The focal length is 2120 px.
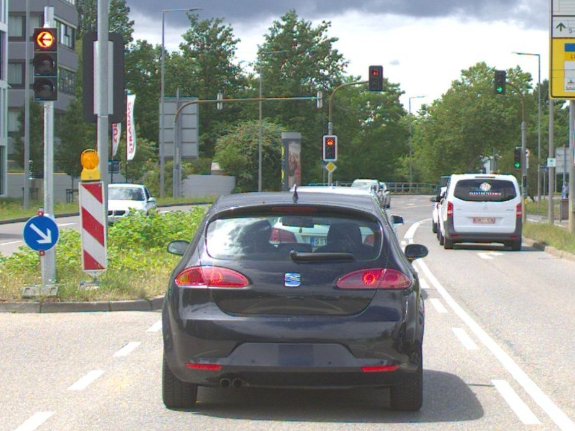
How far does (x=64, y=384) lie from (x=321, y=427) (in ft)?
10.6

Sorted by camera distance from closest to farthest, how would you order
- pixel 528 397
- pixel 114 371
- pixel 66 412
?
pixel 66 412, pixel 528 397, pixel 114 371

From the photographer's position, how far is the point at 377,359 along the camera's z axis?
518 inches

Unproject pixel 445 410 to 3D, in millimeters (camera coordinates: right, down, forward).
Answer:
(1068, 1311, 14366)

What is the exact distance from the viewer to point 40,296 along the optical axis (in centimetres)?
2393

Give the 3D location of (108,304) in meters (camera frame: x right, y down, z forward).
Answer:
(-2.00, 0.99, 23.91)

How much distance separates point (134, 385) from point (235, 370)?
2.77 m

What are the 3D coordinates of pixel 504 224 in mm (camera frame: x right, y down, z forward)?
(5201, 221, 50780)

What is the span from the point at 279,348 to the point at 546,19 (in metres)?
48.5

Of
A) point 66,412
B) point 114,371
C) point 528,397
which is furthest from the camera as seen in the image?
point 114,371

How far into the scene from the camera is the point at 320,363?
13.2 meters

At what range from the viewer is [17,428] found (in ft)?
43.1

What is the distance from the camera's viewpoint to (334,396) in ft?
44.0

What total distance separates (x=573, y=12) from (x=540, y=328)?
129ft

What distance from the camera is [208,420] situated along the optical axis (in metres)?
13.7

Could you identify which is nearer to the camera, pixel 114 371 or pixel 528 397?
pixel 528 397

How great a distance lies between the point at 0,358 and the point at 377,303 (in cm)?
575

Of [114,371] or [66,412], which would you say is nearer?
[66,412]

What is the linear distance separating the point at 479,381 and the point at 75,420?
409cm

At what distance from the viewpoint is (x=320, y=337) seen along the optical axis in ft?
43.0

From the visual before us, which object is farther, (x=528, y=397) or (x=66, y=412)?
(x=528, y=397)

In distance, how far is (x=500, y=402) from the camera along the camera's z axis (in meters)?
15.0

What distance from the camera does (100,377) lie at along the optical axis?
16.3 metres
